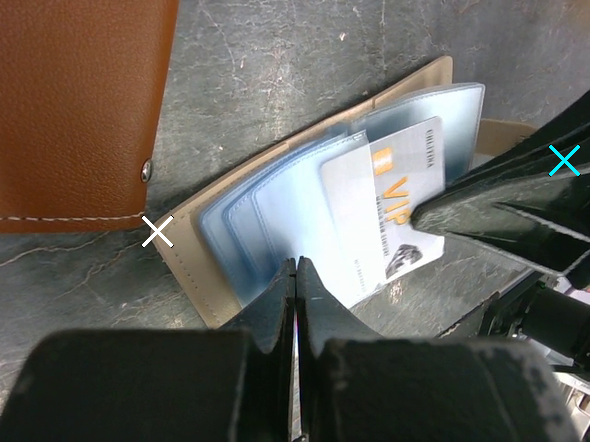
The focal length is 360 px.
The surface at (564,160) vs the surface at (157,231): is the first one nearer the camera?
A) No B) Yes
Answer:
A
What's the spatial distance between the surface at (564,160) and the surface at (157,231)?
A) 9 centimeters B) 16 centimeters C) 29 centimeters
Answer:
B
